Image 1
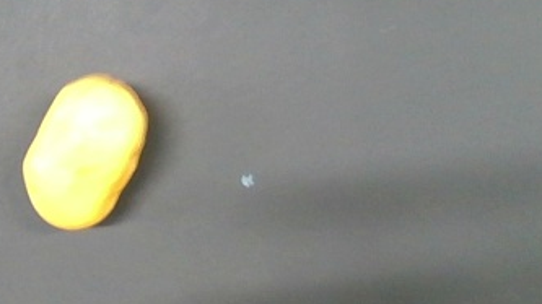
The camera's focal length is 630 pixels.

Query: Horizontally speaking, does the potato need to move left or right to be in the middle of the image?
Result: Right.
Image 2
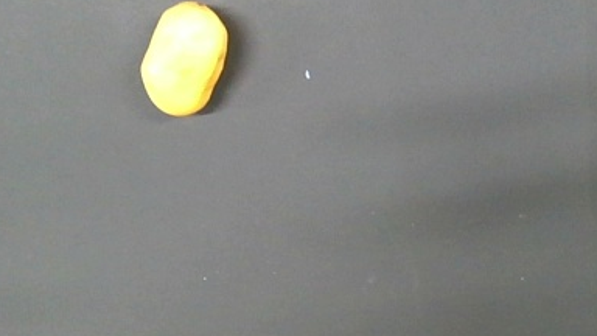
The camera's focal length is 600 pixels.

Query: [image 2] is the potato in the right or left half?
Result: Left.
